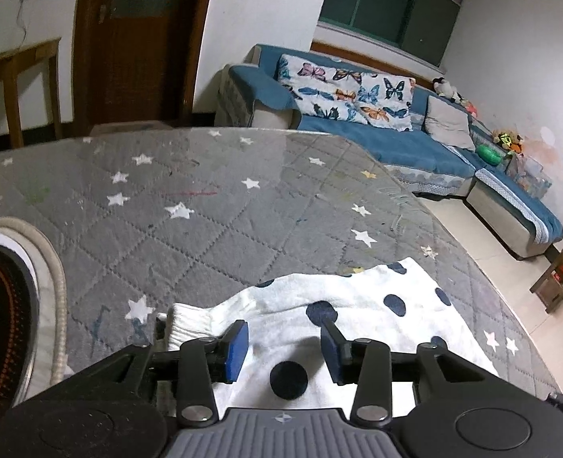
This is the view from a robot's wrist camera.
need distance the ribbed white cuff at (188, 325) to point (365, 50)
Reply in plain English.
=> 2.93 m
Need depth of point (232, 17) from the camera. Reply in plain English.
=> About 1.60 m.
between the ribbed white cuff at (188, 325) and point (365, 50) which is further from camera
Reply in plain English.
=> Point (365, 50) lies farther out.
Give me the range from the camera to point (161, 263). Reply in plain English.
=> Around 0.23 m.
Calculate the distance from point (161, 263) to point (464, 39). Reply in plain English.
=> Just about 3.91 m.
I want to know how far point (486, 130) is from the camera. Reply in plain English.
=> It's 2.43 m away.
